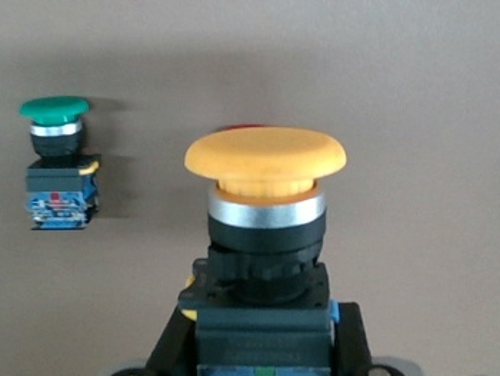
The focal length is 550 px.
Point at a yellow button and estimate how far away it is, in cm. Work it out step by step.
Location: (253, 162)
Edge pixels: (185, 163), (345, 163)
Apparent size = 345 - 185 = 160 px
Physical size: about 4.1 cm
Distance from the camera = focal length * physical size / apparent size = 550 * 4.1 / 160 = 14.1 cm
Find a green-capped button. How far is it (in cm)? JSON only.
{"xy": [50, 112], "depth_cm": 32.4}
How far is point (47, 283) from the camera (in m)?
0.371
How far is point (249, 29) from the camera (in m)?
0.346
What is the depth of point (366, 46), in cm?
35.2
